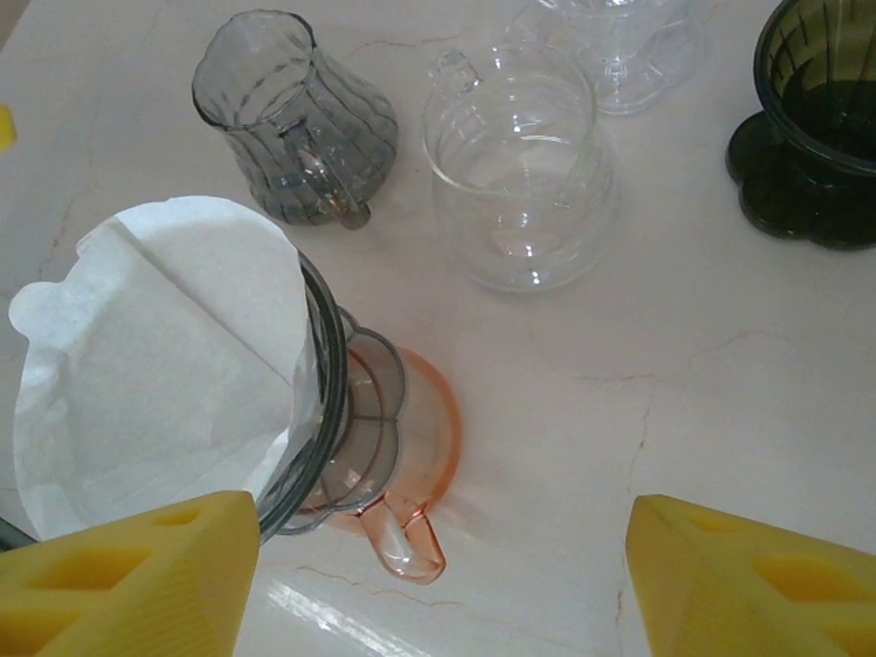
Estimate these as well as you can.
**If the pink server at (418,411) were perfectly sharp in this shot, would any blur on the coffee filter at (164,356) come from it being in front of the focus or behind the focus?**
in front of the focus

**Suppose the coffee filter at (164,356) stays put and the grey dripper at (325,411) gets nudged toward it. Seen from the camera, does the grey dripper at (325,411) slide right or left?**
left

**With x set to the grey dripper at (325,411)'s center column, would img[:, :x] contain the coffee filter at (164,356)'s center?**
yes

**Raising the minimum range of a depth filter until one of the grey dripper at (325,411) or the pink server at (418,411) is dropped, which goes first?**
the grey dripper

